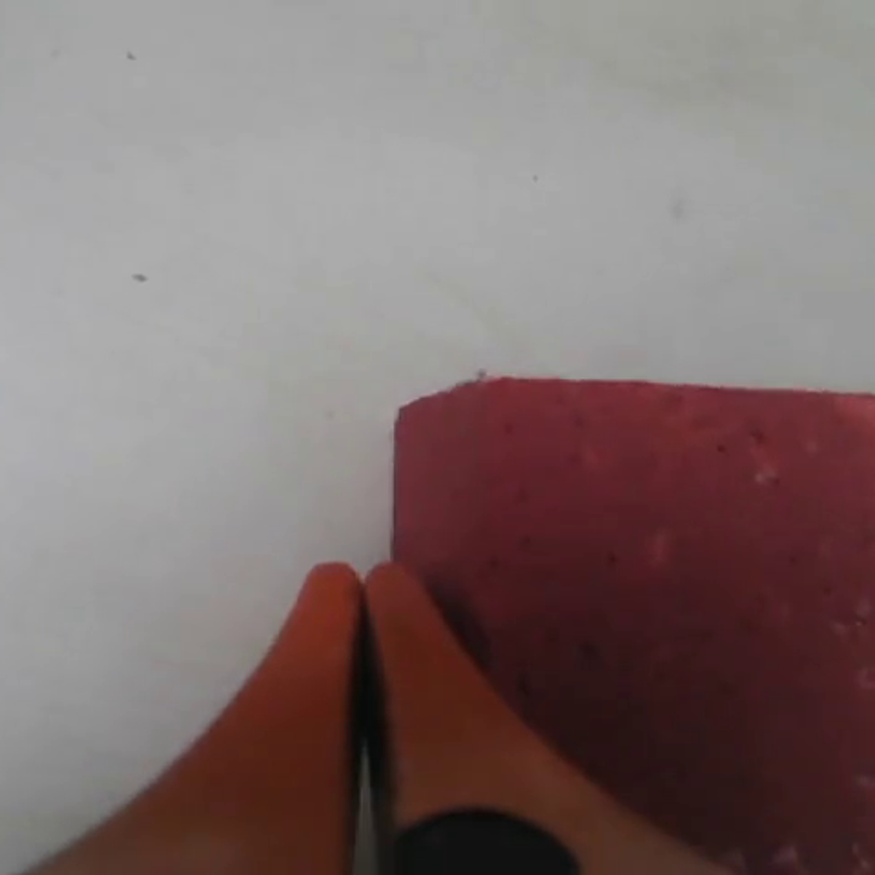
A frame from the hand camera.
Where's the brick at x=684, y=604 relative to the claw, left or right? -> right
